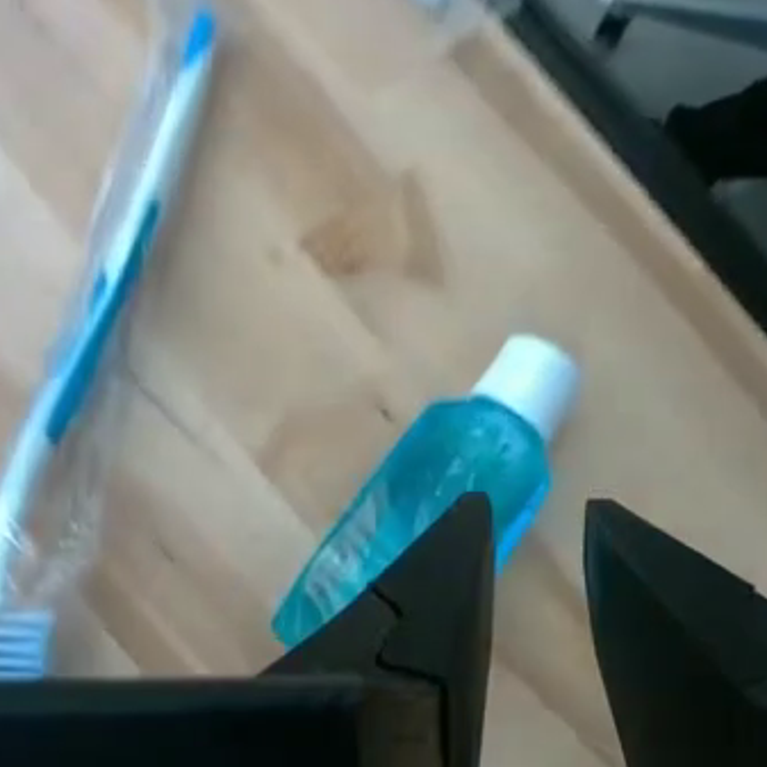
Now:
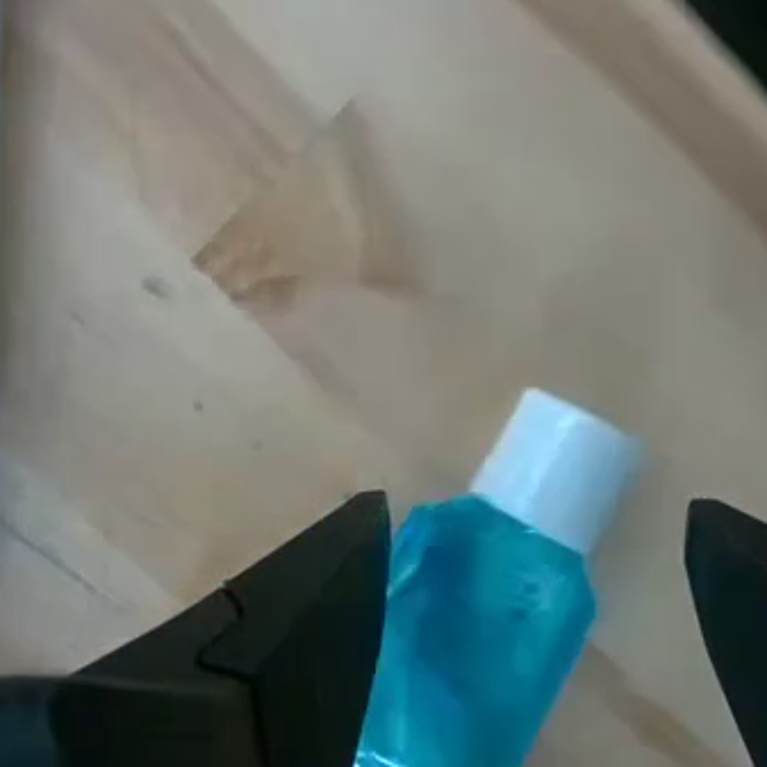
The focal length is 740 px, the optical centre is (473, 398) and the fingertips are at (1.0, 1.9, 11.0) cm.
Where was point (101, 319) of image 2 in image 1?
[234, 266]
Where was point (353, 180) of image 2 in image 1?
[407, 213]
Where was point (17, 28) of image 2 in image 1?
[219, 94]
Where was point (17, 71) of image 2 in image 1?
[214, 118]
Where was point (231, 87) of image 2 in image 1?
[337, 149]
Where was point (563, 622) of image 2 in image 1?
[526, 477]
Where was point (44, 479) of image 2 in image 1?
[175, 358]
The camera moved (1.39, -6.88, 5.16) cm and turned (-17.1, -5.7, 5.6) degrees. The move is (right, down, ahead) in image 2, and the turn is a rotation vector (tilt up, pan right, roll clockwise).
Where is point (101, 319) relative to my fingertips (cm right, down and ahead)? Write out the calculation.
Same point in image 1: (234, 266)
Lens distortion: small
Without the rotation = (234, 266) rotated by (17.1, 5.7, -5.6) degrees = (270, 49)
Disparity in y = 49 - 319 = -270 px
Pixels from centre = 49 - 398 = -349 px
Depth = (focal length × move down - pixels from centre × move ahead) / disparity = (740 × (-6.88) - (-349) × 5.16) / (-270) = (-5091.2 - (-1800.84)) / (-270) = -3290.36 / (-270) = 12.2 cm
Right of the camera = (x - centre x) × depth / focal length = (101 - 473) × 12.2 / 740 = -6.1 cm
Down from the camera = (y - centre y) × depth / focal length = (319 - 398) × 12.2 / 740 = -1.3 cm
From the fingertips = (right, down, depth) - fingertips = (-6.1, -1.3, 12.2) - (1.0, 1.9, 11.0) = (-7.1, -3.2, 1.2) cm
Between the fingers? no
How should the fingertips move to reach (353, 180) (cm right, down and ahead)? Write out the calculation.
Same point in image 1: (407, 213)
Lens distortion: small
Without the rotation = (407, 213) rotated by (17.1, 5.7, -5.6) degrees = (446, -42)
Disparity in y = -42 - 180 = -222 px
Pixels from centre = -42 - 398 = -440 px
Depth = (focal length × move down - pixels from centre × move ahead) / disparity = (740 × (-6.88) - (-440) × 5.16) / (-222) = (-5091.2 - (-2270.4)) / (-222) = -2820.8 / (-222) = 12.7 cm
Right of the camera = (x - centre x) × depth / focal length = (353 - 473) × 12.7 / 740 = -2.1 cm
Down from the camera = (y - centre y) × depth / focal length = (180 - 398) × 12.7 / 740 = -3.7 cm
From the fingertips = (right, down, depth) - fingertips = (-2.1, -3.7, 12.7) - (1.0, 1.9, 11.0) = (-3.1, -5.6, 1.7) cm
Between the fingers? no
